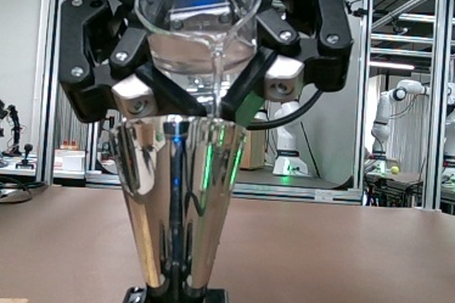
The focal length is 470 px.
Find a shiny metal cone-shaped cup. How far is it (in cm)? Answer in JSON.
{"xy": [179, 162], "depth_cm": 13.2}
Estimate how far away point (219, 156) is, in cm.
13.6
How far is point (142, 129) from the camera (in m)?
0.132
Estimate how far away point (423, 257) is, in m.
0.759
